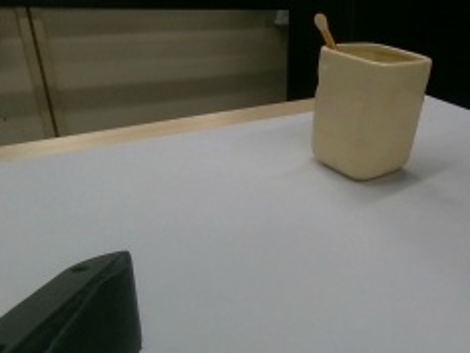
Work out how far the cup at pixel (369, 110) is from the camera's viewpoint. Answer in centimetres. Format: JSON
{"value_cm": 37.4}
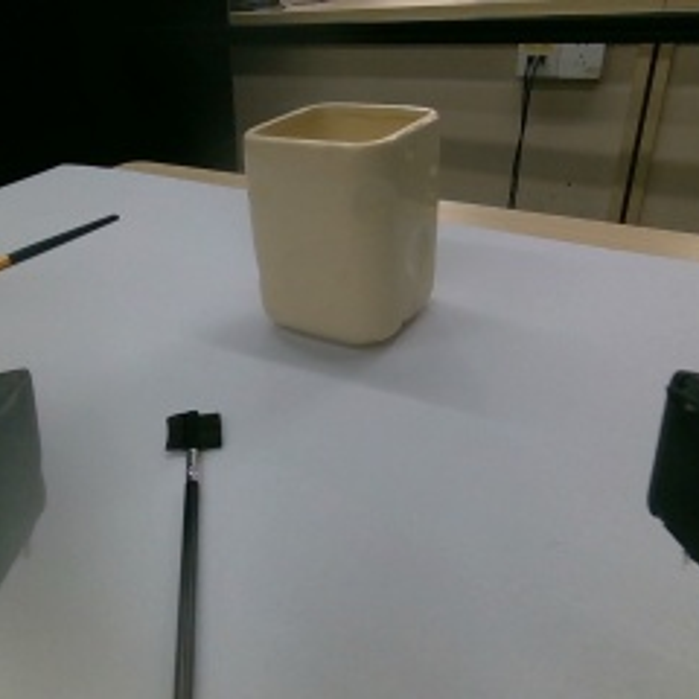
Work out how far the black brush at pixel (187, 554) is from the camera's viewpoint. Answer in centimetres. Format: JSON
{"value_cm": 22.8}
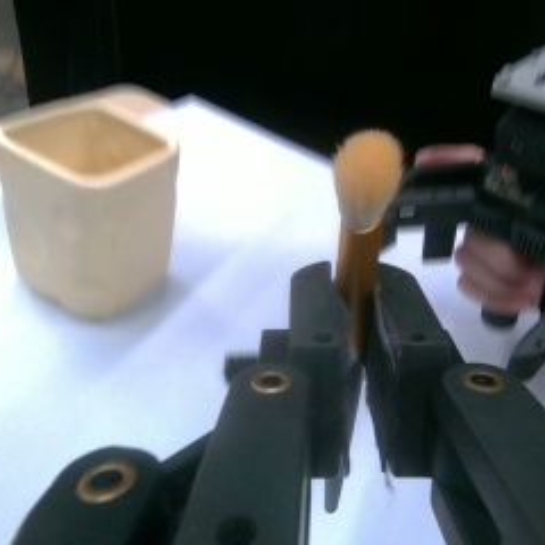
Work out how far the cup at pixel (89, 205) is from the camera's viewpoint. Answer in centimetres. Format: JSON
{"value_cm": 26.4}
